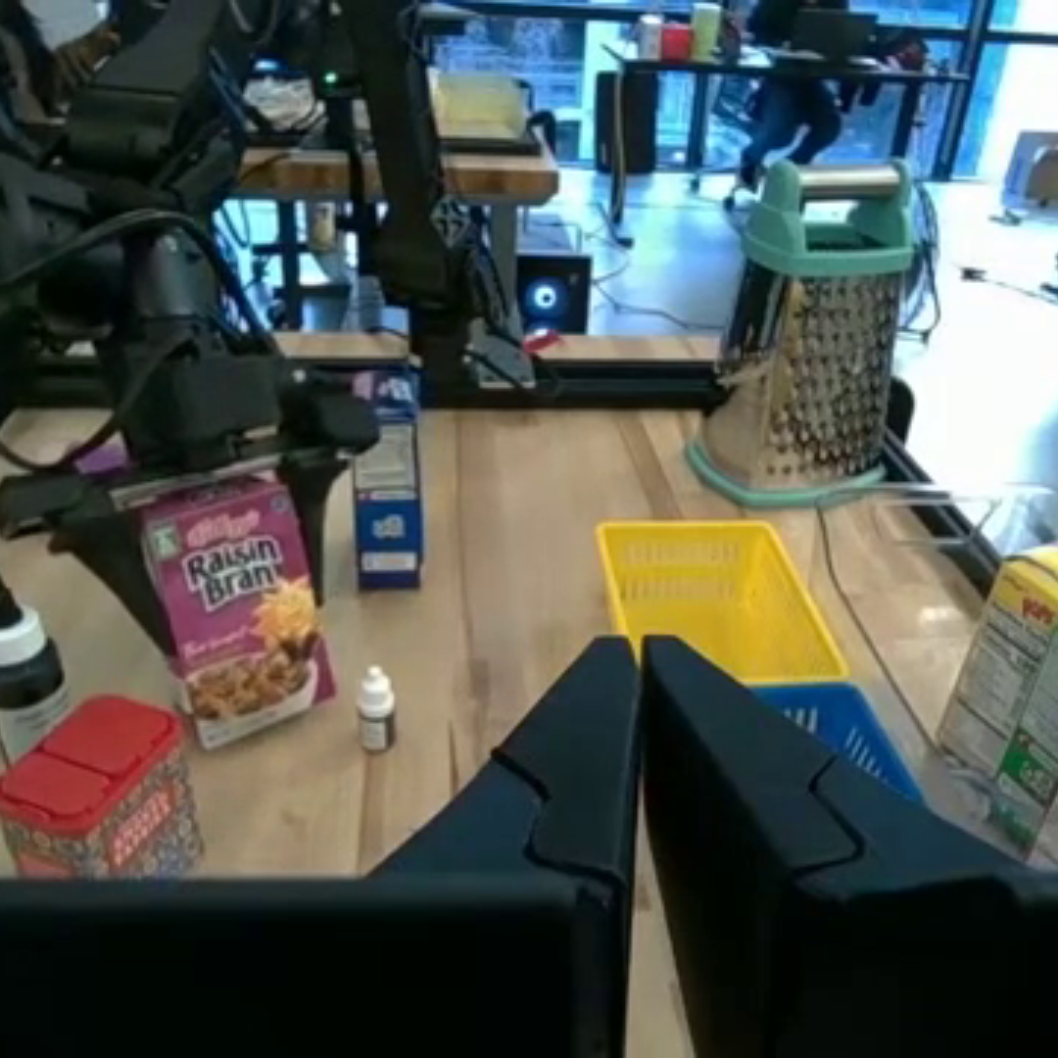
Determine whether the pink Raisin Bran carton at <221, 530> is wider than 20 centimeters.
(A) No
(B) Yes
A
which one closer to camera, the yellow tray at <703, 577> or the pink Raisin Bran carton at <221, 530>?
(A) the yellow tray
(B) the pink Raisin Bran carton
B
